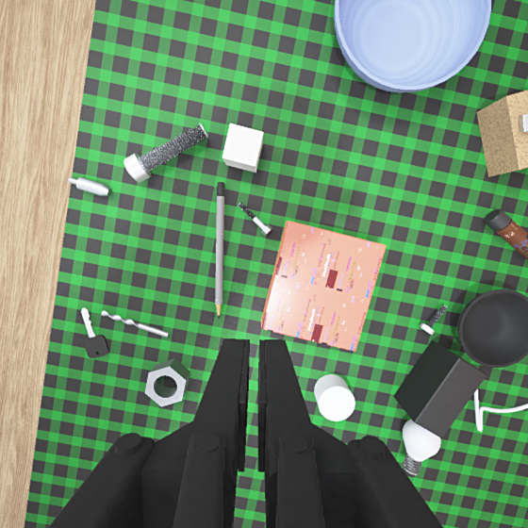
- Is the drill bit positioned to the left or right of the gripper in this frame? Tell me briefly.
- From what I can see, left.
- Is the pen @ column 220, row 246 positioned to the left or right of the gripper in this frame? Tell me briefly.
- From what I can see, left.
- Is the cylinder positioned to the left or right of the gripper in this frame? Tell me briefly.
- From what I can see, right.
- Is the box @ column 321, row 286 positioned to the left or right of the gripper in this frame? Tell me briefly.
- From what I can see, right.
